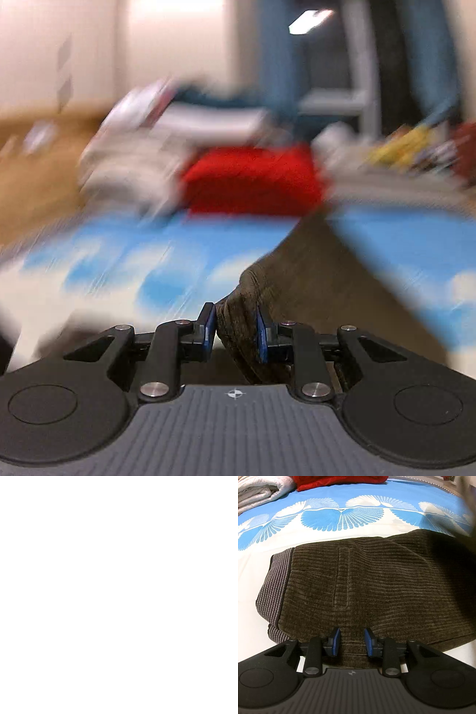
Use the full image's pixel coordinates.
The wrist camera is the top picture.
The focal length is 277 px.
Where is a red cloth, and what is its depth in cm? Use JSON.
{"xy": [253, 182], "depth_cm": 96.7}
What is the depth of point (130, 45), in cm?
145.2
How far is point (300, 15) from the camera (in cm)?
171.7
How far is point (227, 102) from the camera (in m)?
1.122
